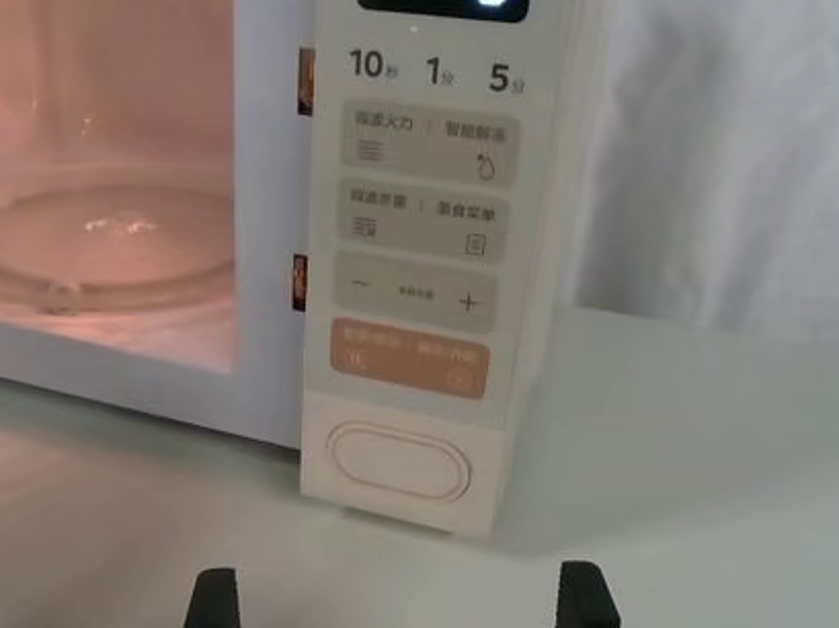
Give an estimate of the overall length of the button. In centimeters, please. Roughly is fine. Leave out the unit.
6
